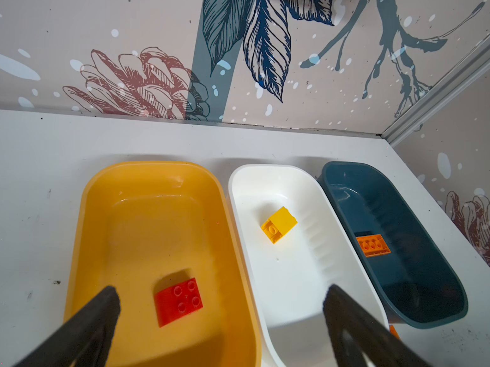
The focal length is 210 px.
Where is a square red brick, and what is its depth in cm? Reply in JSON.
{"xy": [178, 301], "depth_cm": 23.5}
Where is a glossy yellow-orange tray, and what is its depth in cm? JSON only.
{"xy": [101, 218], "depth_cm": 26.8}
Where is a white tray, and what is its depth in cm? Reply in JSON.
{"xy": [295, 283], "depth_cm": 30.5}
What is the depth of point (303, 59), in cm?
43.9
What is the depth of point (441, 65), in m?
0.520
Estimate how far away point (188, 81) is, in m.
0.418
